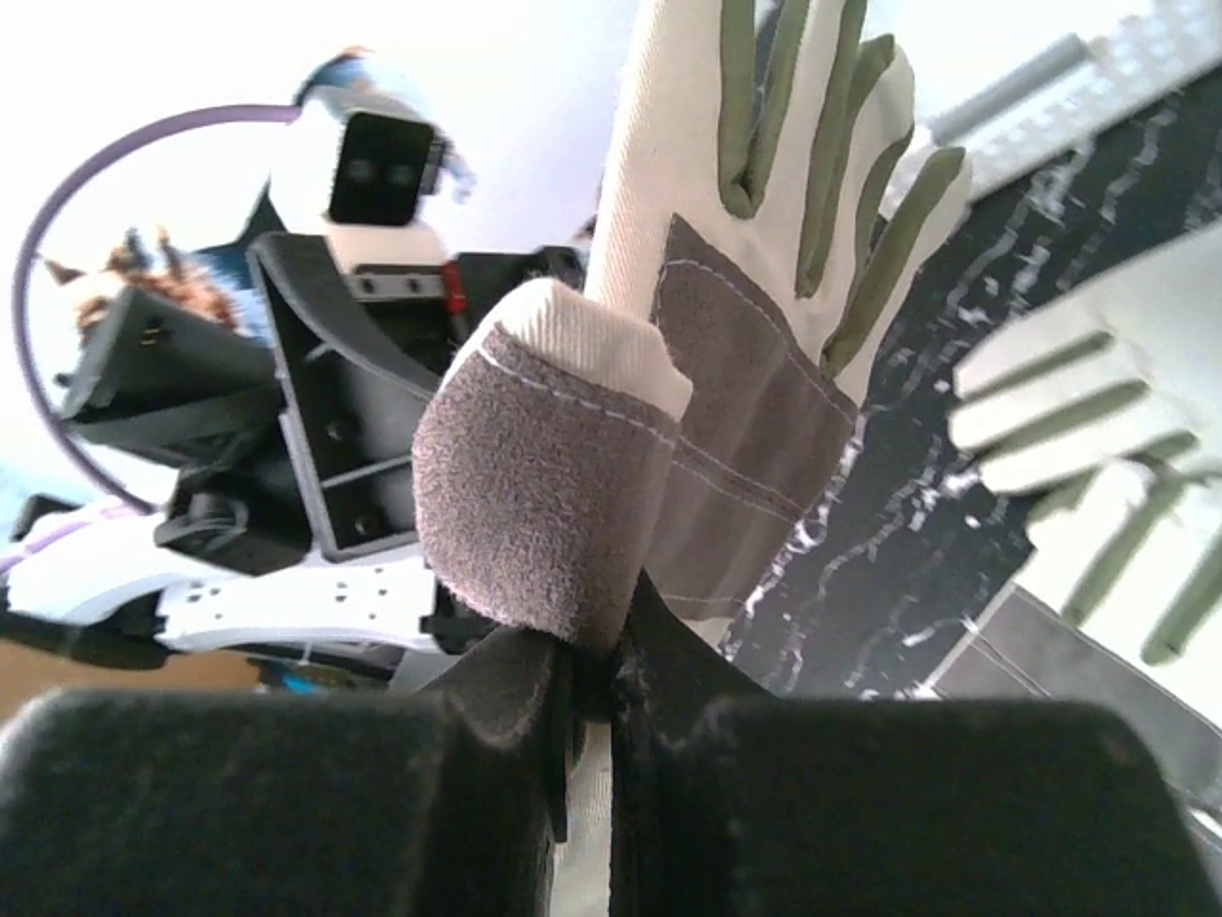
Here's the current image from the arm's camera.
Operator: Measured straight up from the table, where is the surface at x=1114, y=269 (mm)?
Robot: About 0 millimeters
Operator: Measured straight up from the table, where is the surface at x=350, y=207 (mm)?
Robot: About 348 millimeters
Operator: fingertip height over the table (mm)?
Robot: About 307 millimeters
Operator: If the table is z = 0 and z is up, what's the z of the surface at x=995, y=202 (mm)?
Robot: About 0 millimeters
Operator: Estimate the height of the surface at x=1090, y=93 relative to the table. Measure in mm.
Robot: About 39 millimeters
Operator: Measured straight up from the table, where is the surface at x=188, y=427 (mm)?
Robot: About 367 millimeters
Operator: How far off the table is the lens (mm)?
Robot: About 393 millimeters
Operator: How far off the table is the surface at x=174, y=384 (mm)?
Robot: About 377 millimeters
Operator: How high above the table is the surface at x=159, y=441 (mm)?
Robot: About 374 millimeters
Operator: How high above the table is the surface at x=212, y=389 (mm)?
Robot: About 365 millimeters
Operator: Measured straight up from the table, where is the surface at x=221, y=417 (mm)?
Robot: About 358 millimeters
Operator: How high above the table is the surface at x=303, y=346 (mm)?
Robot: About 353 millimeters
